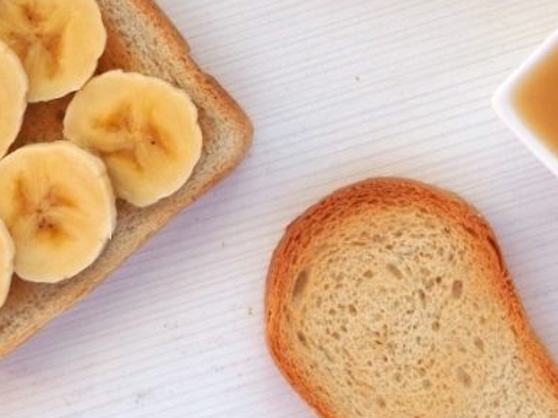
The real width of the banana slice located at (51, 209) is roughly 3 cm.
